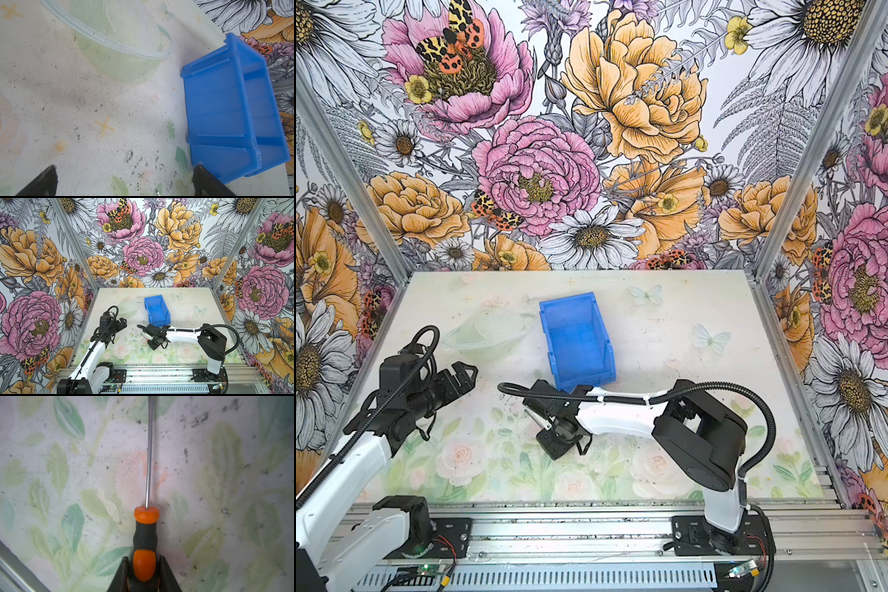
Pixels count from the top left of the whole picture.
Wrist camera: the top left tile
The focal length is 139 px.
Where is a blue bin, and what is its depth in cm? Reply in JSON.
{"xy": [233, 115], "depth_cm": 22.7}
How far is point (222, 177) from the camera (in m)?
0.23
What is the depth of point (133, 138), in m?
0.23
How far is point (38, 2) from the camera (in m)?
0.20
